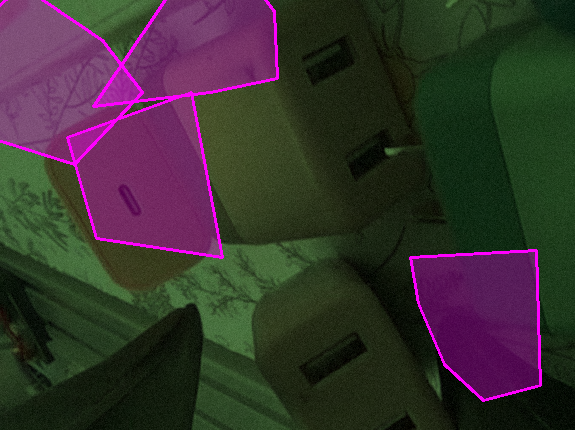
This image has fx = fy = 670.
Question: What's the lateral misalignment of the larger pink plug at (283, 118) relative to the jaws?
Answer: The lateral move that lines the hand up with the larger pink plug at (283, 118) is 0.5 centimetres left.

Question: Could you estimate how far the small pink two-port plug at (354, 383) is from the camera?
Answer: The small pink two-port plug at (354, 383) is at a depth of 13.0 centimetres.

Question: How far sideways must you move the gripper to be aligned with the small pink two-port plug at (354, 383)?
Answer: The TCP must translate sideways to align with the small pink two-port plug at (354, 383), by 0.7 centimetres right.

